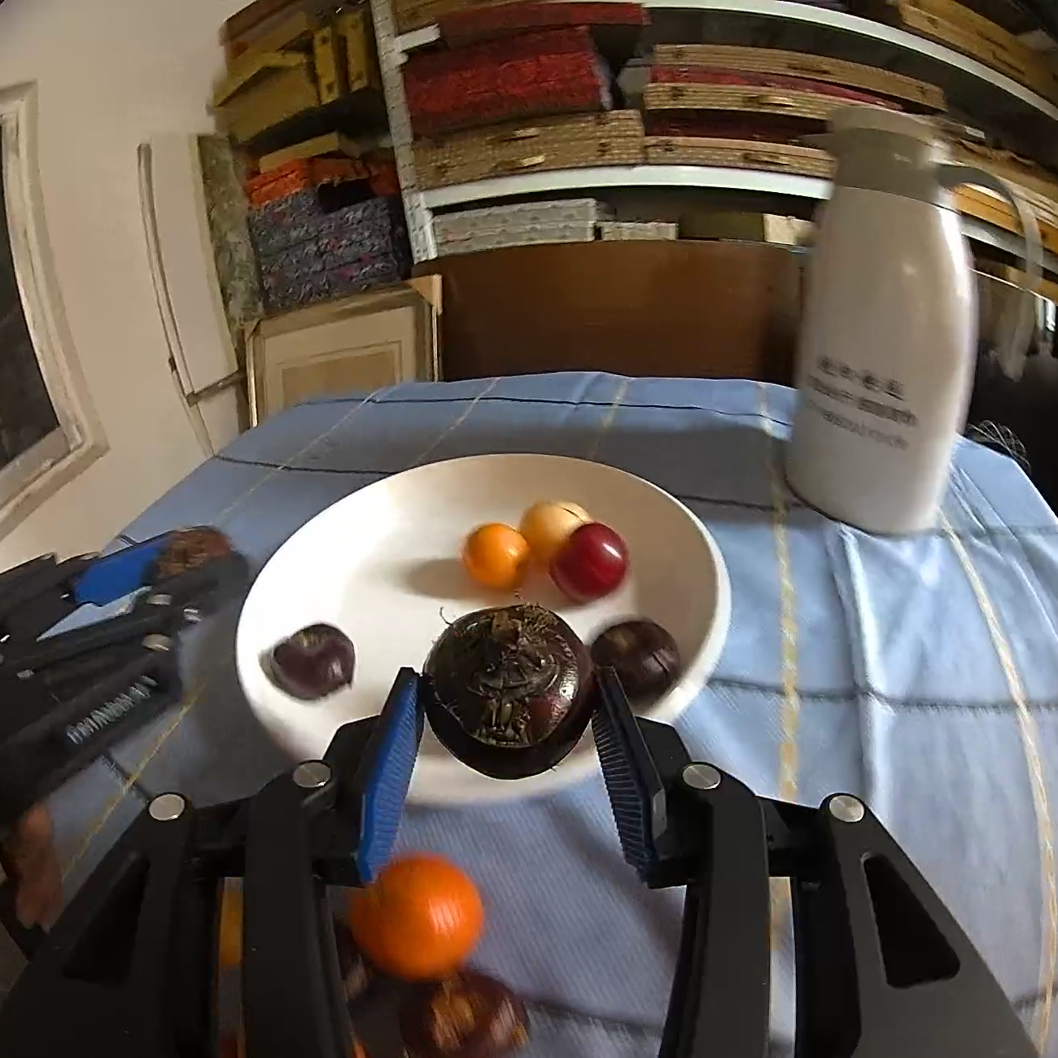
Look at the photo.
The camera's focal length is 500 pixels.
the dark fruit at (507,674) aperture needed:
36 mm
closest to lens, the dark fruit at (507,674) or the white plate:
The dark fruit
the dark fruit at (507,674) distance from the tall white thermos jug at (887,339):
303 mm
